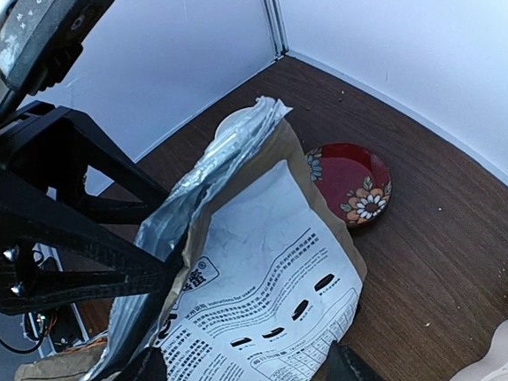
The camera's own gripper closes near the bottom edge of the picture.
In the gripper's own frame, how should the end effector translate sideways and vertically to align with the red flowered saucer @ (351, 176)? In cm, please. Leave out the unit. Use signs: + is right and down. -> (+17.5, +6.1)
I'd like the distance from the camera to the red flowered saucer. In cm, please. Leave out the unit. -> 46.0
